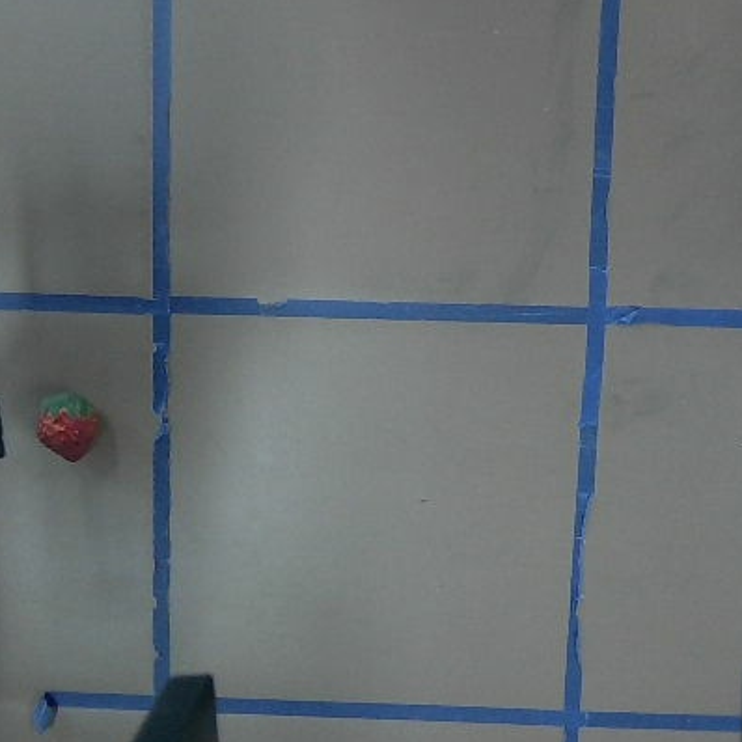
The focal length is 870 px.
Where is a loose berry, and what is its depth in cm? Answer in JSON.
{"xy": [71, 425], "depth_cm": 46.5}
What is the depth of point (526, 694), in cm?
50.8
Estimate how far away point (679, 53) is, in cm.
46.0
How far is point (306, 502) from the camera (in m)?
0.496
